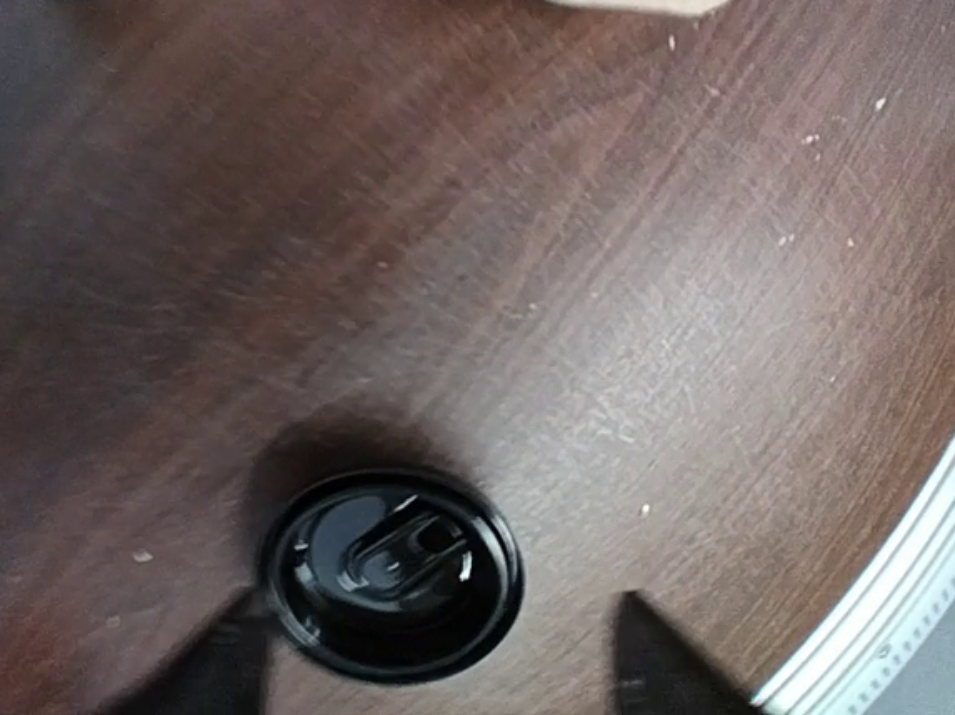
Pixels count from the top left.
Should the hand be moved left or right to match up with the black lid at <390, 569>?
left
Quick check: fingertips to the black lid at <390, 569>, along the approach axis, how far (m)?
about 0.070 m
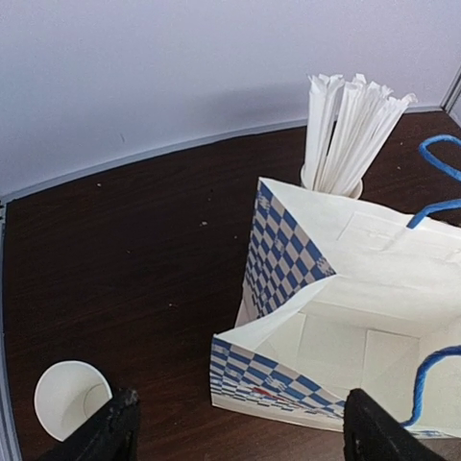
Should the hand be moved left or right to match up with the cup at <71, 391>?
left
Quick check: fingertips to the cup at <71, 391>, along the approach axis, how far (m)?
about 0.150 m
